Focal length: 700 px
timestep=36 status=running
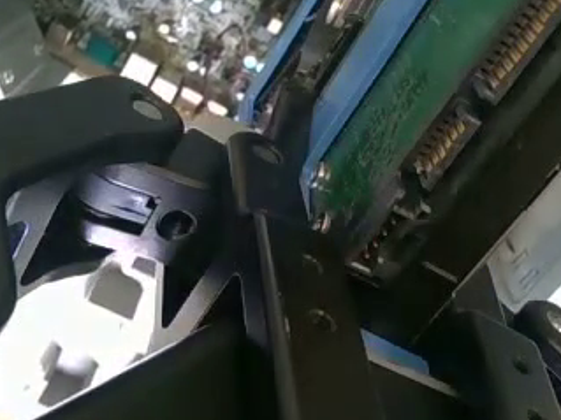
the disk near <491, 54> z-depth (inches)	3.7
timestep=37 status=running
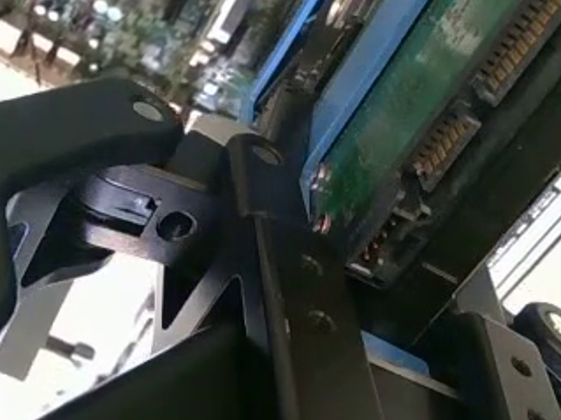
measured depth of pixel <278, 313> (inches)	3.3
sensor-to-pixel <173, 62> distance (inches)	17.9
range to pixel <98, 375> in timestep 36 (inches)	24.2
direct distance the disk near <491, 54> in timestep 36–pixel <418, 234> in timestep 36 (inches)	1.1
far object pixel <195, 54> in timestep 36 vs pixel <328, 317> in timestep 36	pixel <195, 54> in timestep 36
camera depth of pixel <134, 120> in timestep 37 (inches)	4.2
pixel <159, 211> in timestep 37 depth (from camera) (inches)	4.3
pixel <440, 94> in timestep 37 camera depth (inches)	4.0
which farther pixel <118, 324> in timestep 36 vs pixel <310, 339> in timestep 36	pixel <118, 324> in timestep 36
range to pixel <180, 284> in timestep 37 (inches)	4.5
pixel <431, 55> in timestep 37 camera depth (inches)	4.3
